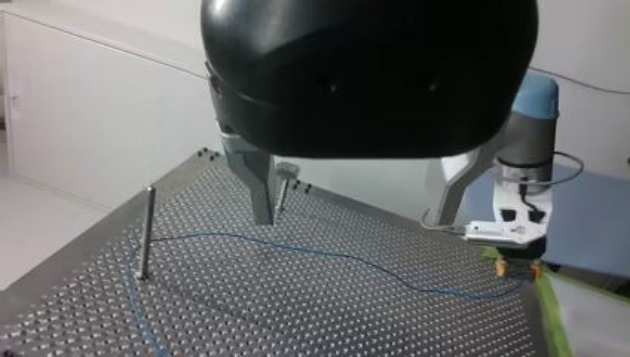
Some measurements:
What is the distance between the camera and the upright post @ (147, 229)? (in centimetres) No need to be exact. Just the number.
64

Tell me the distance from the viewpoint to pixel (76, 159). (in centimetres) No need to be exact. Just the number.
181

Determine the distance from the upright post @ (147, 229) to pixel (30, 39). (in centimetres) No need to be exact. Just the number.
138

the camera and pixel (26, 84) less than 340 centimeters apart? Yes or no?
Yes.

